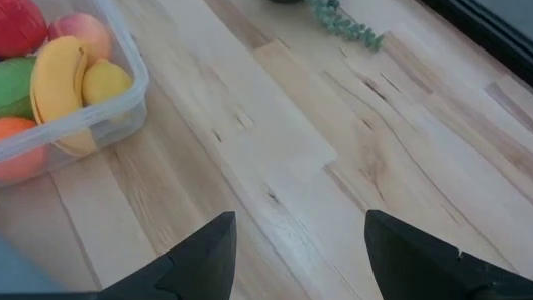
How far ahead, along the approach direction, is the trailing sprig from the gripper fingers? 298 millimetres
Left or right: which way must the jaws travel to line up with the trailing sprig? right
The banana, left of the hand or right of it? left
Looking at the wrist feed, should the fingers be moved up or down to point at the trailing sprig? up
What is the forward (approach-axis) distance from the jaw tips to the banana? 172 millimetres
